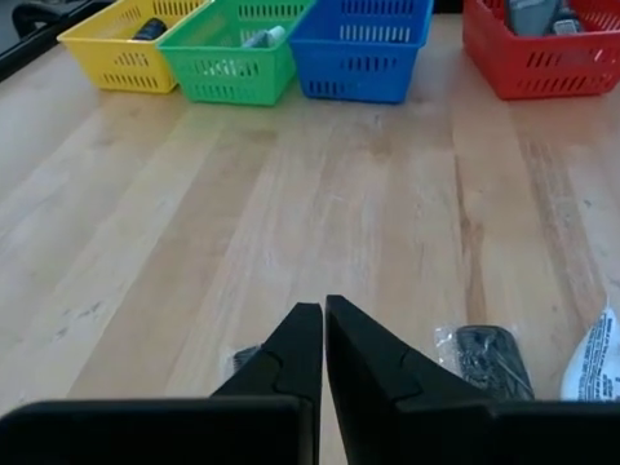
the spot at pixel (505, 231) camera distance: 10 inches
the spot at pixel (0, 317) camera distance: 9 inches
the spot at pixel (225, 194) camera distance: 12 inches
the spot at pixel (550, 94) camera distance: 14 inches
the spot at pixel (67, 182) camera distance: 12 inches
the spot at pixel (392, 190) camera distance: 12 inches
